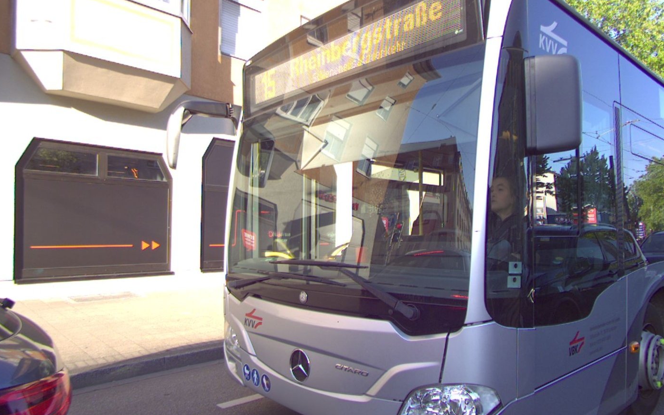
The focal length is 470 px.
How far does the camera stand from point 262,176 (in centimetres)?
428

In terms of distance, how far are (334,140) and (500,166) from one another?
1.29 meters

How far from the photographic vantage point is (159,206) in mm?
9664

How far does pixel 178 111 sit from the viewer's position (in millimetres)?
3793

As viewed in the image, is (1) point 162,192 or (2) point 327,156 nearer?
(2) point 327,156

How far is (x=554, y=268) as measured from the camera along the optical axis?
3.32 metres

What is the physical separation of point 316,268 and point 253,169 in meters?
1.61

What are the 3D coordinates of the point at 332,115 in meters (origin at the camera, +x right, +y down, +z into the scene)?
(0.00, -0.63, 3.40)

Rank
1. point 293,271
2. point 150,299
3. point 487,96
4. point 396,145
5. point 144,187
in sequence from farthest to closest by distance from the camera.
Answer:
point 144,187 → point 150,299 → point 293,271 → point 396,145 → point 487,96

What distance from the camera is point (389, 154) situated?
10.6 ft

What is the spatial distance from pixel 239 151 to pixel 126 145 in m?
6.03

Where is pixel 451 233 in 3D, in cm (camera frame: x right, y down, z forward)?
(61, 13, 250)

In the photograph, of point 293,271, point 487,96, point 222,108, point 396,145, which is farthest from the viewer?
point 222,108

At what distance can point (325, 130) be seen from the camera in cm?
346

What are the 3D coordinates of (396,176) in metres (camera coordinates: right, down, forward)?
(0.49, -0.23, 3.73)

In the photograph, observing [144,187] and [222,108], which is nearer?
[222,108]

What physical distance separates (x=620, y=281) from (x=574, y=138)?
4.12 feet

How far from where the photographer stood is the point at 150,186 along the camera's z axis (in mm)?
9544

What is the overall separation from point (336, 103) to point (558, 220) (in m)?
1.61

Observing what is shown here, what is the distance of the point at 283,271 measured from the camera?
3231mm

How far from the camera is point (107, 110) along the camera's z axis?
887cm

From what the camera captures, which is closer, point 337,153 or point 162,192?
point 337,153

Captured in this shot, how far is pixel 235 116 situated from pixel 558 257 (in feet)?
8.79
